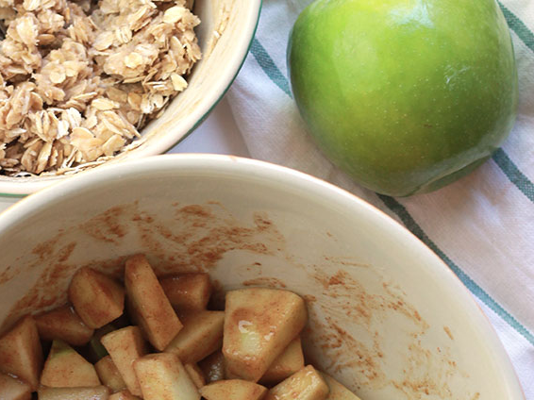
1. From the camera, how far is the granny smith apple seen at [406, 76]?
505 millimetres or so.
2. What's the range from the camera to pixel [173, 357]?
The camera is 480 millimetres from pixel [173, 357].
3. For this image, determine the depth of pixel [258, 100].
Roughly 557 millimetres from the viewpoint.
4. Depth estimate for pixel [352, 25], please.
Looks like 511 millimetres.
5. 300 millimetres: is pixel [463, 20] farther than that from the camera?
yes
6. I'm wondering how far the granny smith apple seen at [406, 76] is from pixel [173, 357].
They're about 129 millimetres apart.
